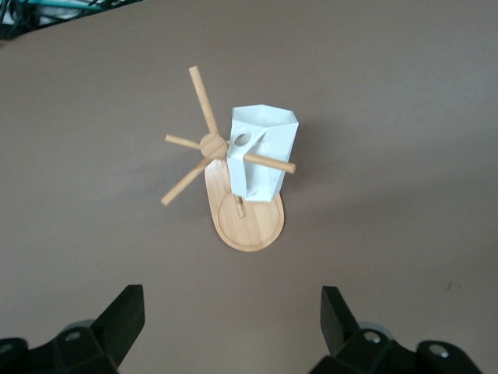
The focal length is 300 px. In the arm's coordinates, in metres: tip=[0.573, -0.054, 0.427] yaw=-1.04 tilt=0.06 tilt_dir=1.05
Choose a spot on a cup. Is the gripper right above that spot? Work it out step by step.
Cup: at (268, 147)
Where the gripper would land: (253, 214)
Error right in the picture ~ 0.025 m
Error up in the picture ~ 0.102 m
Picture right, in the arm's axes = (cos(yaw), sin(yaw)) = (cos(-1.04), sin(-1.04)) = (0.506, -0.862)
Picture up, in the arm's axes = (-sin(yaw), cos(yaw)) = (0.862, 0.506)
Move = error right * picture right + error up * picture up = 0.025 * (0.506, -0.862) + 0.102 * (0.862, 0.506) = (0.101, 0.030) m
New position = tip + move = (0.573, -0.054) + (0.101, 0.030) = (0.674, -0.024) m
Distance to move = sqrt(0.101**2 + 0.030**2) = 0.105 m
Lined up (within 0.02 m)? 0.105 >= 0.02, so no
